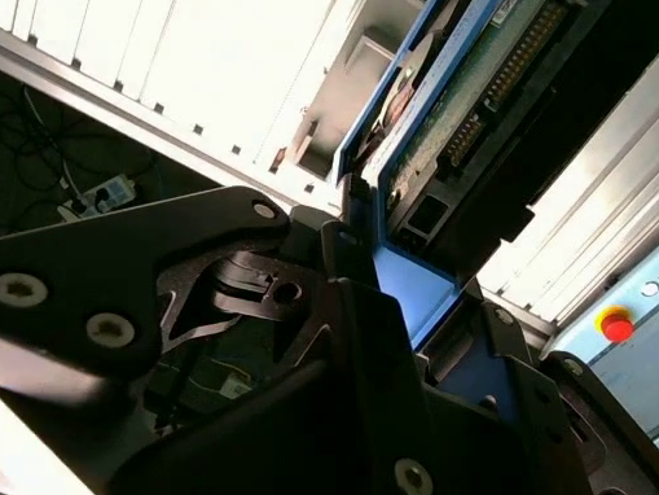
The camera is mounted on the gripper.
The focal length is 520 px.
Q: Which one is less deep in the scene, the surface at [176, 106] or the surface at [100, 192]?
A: surface at [176, 106]
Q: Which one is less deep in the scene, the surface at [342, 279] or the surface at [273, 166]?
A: surface at [342, 279]
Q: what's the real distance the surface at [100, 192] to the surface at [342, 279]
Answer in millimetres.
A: 1497
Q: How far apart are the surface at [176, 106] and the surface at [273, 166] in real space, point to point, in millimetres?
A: 104
